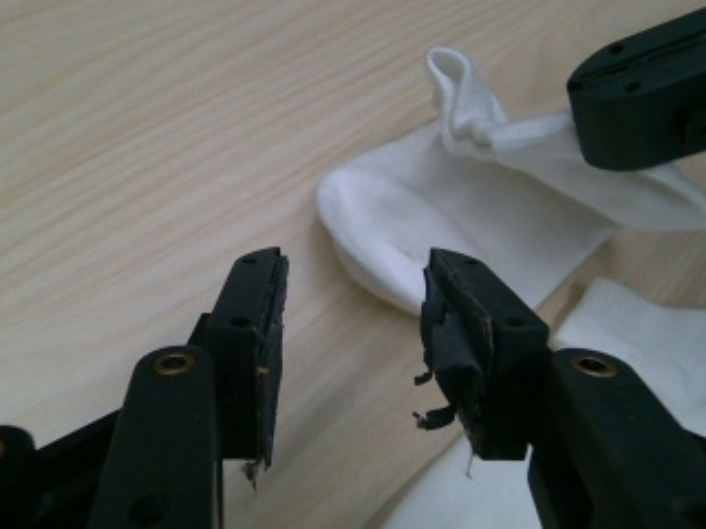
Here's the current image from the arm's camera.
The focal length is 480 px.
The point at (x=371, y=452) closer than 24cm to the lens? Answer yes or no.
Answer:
Yes
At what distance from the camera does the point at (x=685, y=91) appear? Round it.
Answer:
Close to 10cm.
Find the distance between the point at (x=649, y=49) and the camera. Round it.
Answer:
11cm, roughly.
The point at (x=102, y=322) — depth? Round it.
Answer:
Looks like 14cm.
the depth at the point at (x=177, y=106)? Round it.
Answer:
19cm, roughly.
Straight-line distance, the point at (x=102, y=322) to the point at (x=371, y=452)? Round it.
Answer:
Best guess: 9cm.
